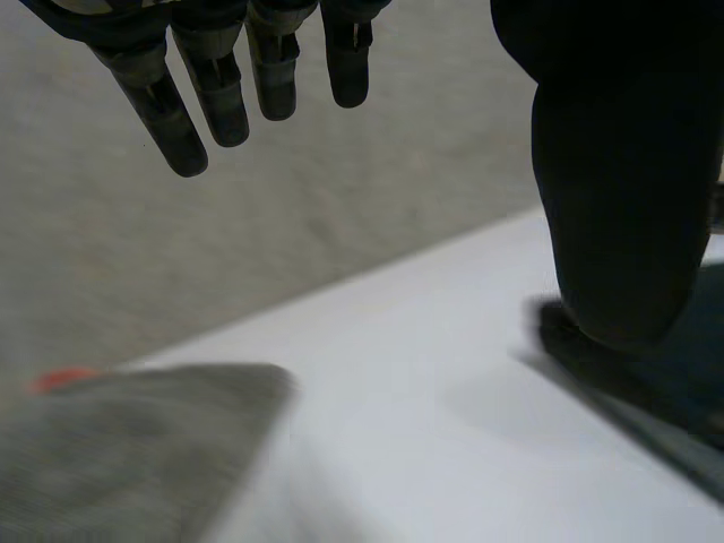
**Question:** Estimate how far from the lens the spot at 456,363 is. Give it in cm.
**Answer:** 42.2

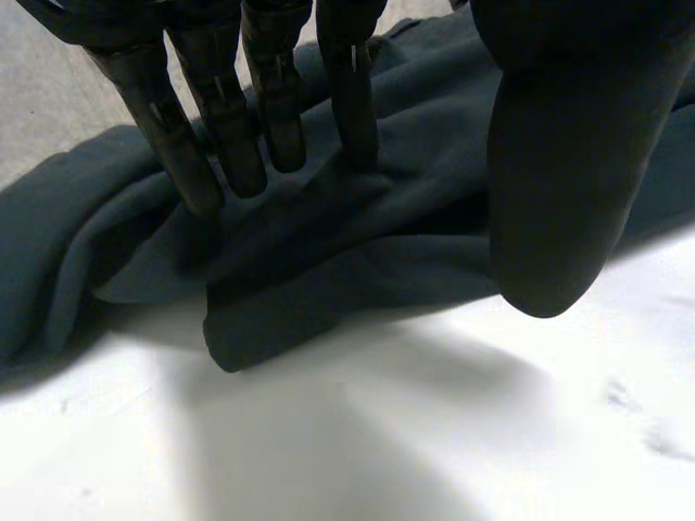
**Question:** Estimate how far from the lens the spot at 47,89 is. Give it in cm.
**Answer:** 54.0

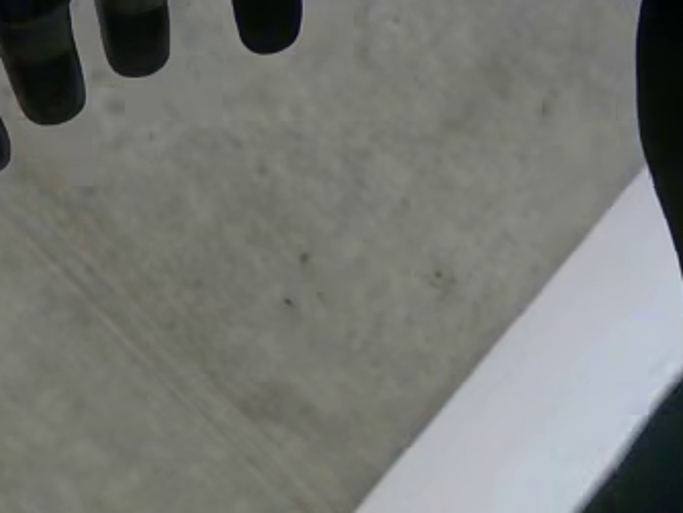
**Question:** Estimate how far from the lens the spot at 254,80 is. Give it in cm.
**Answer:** 67.8

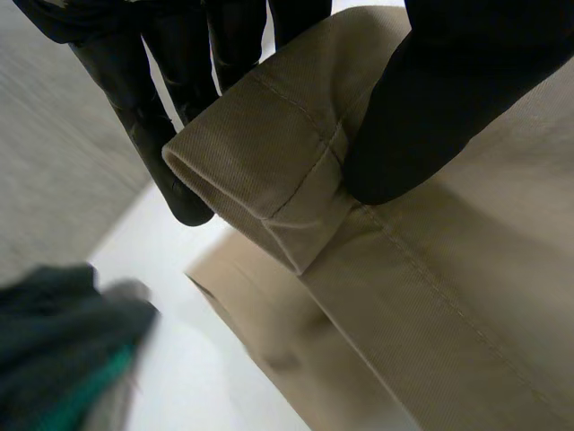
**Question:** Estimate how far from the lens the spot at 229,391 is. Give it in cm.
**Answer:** 25.6

